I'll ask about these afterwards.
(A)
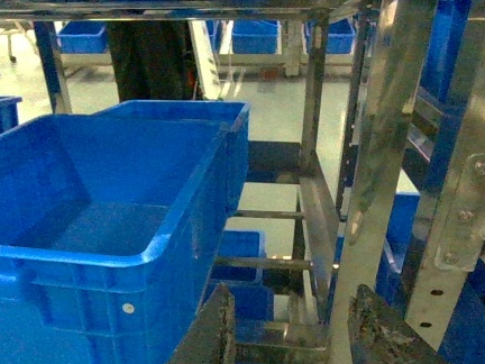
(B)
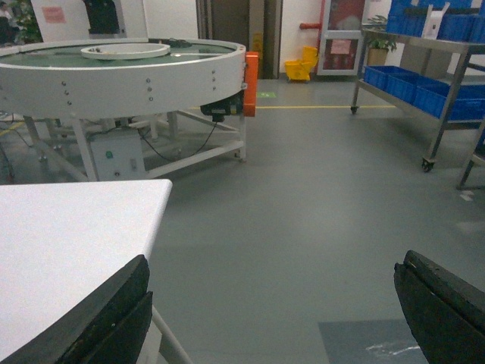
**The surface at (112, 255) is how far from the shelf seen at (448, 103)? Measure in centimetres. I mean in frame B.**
237

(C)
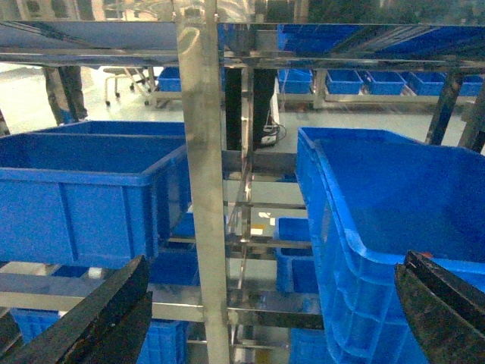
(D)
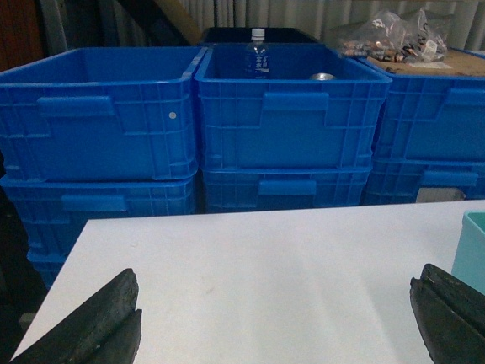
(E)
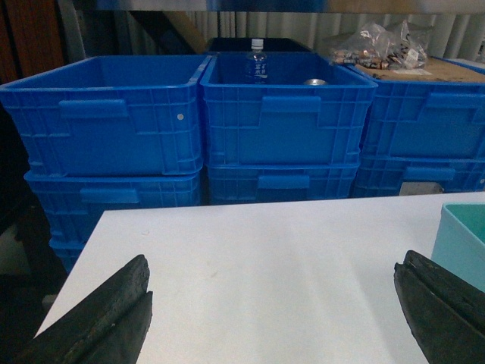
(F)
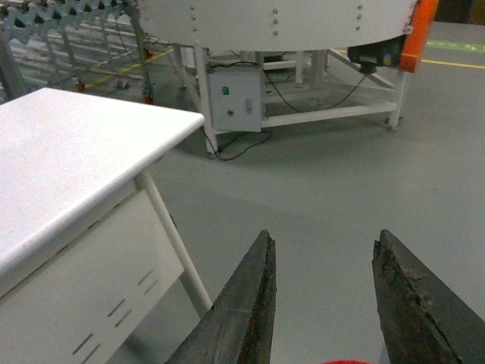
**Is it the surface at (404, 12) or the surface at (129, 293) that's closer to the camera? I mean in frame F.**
surface at (129, 293)

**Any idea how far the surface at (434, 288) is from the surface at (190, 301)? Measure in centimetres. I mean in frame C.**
43

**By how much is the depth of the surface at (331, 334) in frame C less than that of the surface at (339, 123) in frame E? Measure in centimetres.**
20

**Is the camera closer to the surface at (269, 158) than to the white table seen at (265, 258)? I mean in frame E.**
No.

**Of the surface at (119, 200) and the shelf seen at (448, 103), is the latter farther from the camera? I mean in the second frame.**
Yes.

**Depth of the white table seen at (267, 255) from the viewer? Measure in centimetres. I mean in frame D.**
48

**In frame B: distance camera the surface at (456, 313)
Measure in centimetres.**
8

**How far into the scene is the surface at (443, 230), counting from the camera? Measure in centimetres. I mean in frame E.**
39

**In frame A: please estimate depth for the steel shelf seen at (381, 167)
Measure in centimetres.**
39

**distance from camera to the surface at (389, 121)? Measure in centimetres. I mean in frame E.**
61

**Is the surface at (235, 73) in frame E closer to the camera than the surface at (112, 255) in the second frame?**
No.

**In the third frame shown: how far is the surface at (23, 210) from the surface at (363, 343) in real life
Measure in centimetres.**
53

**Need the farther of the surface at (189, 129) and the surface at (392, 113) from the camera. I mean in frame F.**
surface at (392, 113)

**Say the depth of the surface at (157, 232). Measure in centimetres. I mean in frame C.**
53

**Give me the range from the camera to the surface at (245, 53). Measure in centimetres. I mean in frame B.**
204

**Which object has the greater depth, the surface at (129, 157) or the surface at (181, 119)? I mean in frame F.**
surface at (181, 119)

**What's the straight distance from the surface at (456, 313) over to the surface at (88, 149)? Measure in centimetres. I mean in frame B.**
175

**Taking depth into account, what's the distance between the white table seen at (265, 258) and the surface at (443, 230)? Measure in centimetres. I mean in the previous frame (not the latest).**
24

